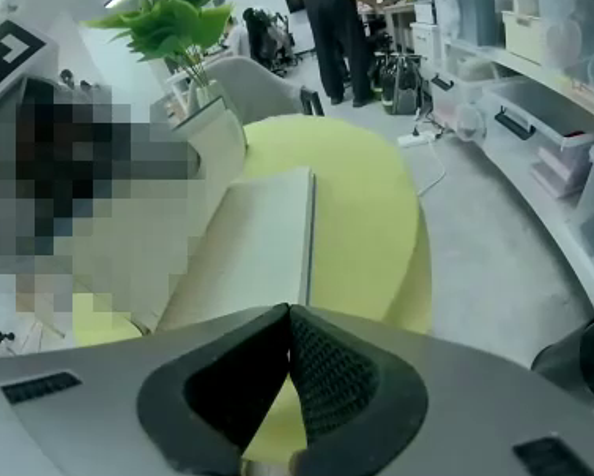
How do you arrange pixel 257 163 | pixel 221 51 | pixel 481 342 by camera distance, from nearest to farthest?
pixel 257 163
pixel 481 342
pixel 221 51

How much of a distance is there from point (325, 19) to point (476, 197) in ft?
5.66

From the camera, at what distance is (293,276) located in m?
0.20

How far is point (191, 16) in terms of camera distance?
0.19 m

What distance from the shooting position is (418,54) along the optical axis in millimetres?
1399

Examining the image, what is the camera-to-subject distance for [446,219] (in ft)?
3.03

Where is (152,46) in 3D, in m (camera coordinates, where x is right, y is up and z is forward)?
(-0.162, 0.202, 0.182)

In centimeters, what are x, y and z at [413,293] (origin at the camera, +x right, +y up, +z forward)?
(9.8, -5.0, 19.4)

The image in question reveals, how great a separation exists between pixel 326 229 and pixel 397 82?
5.510 ft

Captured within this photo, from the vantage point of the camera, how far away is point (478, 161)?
103.9 cm

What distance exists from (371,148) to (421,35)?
1.83 m

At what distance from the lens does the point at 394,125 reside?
1.48m

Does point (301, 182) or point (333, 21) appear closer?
point (301, 182)

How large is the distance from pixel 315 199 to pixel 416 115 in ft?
5.46

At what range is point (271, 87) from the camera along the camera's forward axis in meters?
0.74

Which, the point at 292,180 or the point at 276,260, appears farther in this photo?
the point at 292,180

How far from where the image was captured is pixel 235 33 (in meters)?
2.10

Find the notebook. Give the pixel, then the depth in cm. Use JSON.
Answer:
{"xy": [248, 243], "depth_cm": 24.3}
